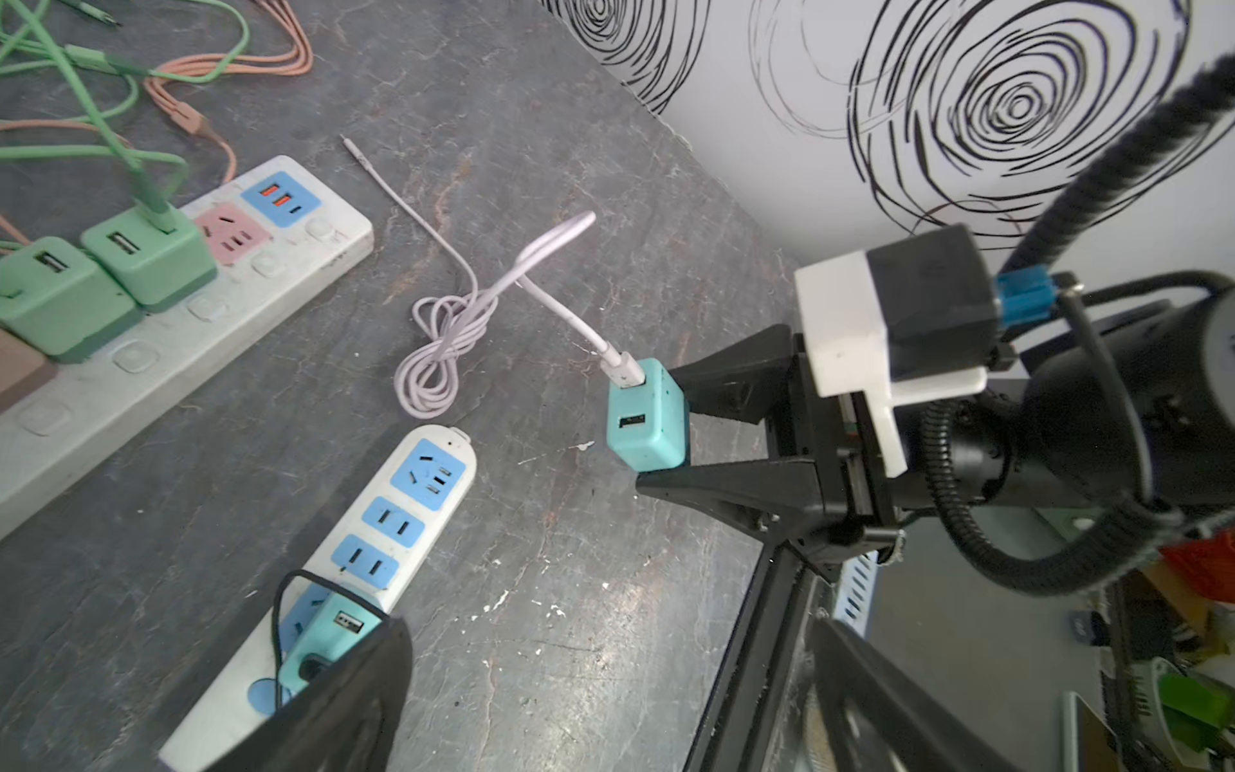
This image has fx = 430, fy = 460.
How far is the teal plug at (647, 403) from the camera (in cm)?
18.4
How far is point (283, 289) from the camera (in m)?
0.281
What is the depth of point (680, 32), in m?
0.556
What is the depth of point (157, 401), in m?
0.243
